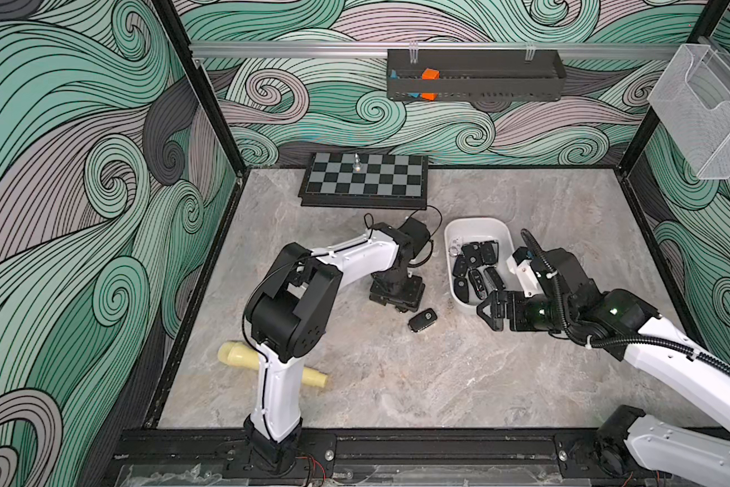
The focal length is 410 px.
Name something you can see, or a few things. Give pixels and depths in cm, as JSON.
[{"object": "black chessboard", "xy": [331, 180], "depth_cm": 115.9}, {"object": "orange block in tray", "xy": [428, 73], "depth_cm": 88.6}]
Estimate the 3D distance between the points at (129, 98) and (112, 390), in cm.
55.6
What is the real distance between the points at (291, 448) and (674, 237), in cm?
101.1
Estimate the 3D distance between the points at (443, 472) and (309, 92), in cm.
91.8
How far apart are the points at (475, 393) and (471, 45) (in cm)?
77.3
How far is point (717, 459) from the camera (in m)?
0.51
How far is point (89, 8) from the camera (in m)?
0.70
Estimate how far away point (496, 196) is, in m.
1.16
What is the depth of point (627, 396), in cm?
82.0
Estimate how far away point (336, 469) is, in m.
0.74
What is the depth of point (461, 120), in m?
1.15
